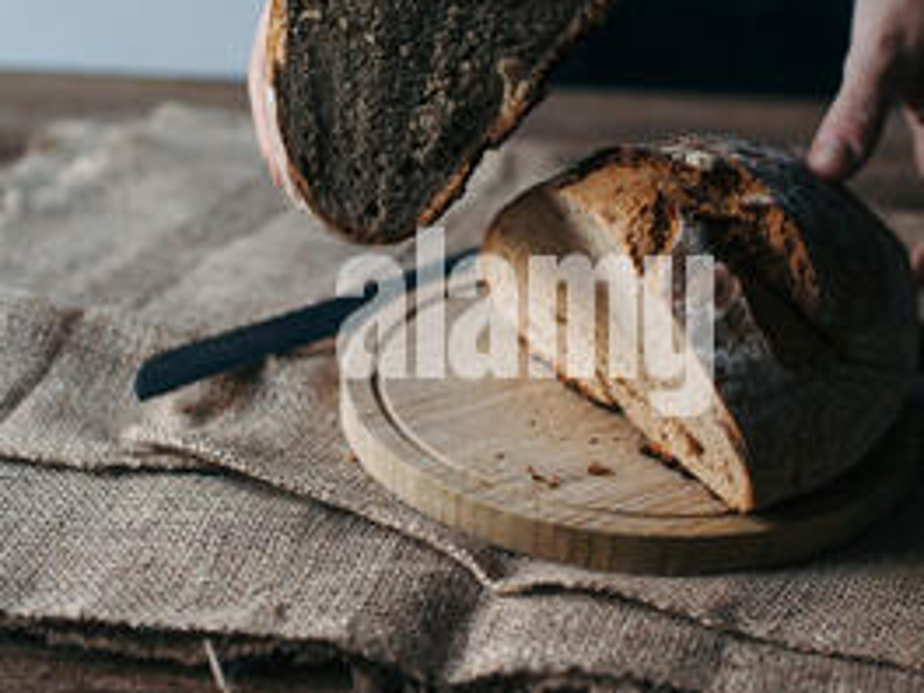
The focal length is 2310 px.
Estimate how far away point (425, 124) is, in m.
0.942
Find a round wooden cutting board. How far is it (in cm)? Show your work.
Position in the image: (579, 467)
Endpoints: (348, 411), (859, 530)
Apparent size = sqrt((859 - 348)**2 + (530 - 411)**2) = 525 px
Actual size ~ 20.8 cm
Depth = focal length * actual size / apparent size = 2310 * 20.8 / 525 = 91.5 cm
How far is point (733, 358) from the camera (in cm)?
88.1
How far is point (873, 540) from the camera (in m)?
0.916
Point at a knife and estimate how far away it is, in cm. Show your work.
Position in the image: (278, 334)
Endpoints: (134, 386), (474, 253)
Apparent size = sqrt((474 - 134)**2 + (386 - 253)**2) = 365 px
Actual size ~ 15.9 cm
Depth = focal length * actual size / apparent size = 2310 * 15.9 / 365 = 100.6 cm
